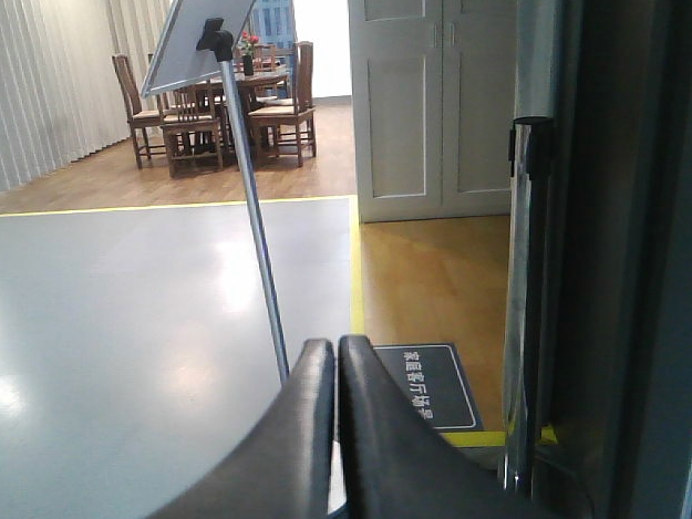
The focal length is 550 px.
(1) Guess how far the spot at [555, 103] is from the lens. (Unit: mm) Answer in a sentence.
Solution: I'd estimate 1119 millimeters.
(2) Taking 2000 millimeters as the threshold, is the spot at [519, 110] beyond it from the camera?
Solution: no
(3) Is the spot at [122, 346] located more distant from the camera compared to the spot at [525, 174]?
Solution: yes
